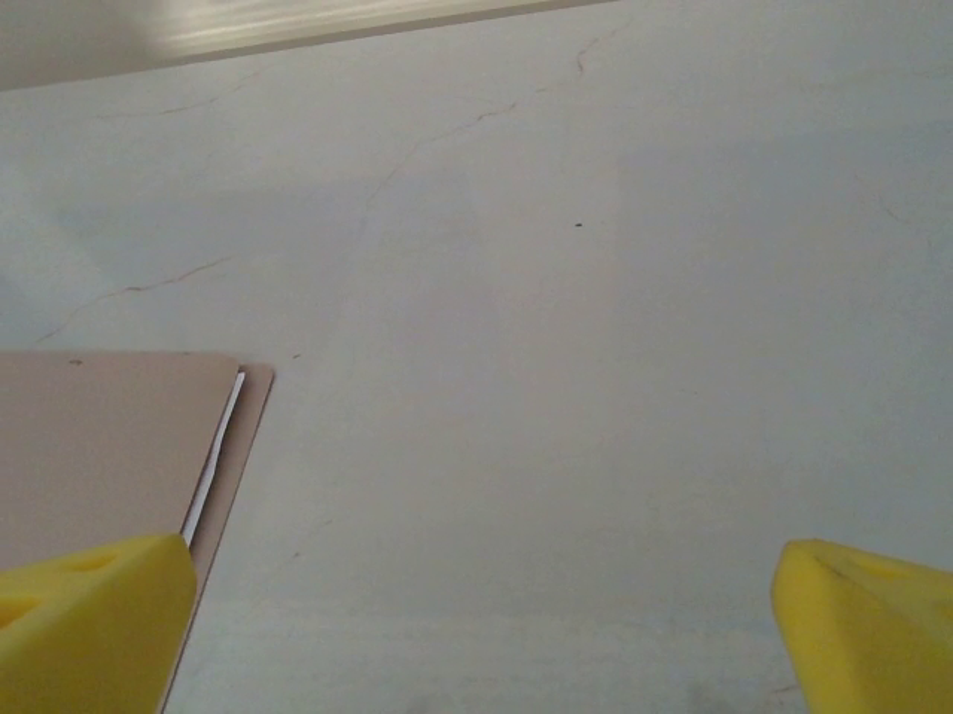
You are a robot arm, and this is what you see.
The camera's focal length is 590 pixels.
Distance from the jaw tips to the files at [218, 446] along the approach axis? about 92 mm
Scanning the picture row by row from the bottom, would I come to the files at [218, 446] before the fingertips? no
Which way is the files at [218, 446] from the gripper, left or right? left
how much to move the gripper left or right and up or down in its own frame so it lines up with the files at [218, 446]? 89 mm to the left / 43 mm down
